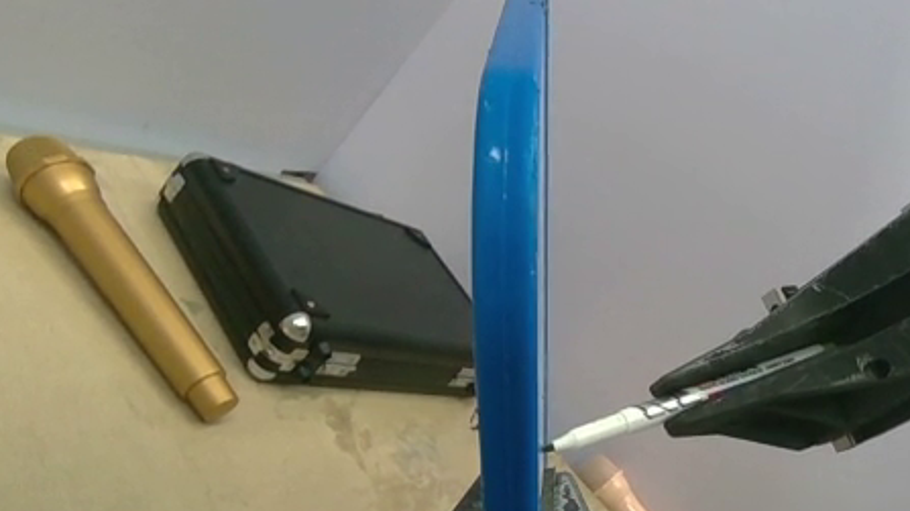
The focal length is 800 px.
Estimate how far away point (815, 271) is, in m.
0.82
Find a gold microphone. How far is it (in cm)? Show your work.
Pixel: (53, 178)
Edges: (20, 140), (235, 404)
Apparent size = sqrt((235 - 20)^2 + (404 - 140)^2) = 340 px
Actual size ≈ 23.3 cm
Depth = focal length * actual size / apparent size = 800 * 23.3 / 340 = 54.8 cm
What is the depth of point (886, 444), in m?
0.82
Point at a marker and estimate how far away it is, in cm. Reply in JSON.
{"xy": [654, 412], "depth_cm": 30.8}
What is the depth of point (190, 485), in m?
0.47
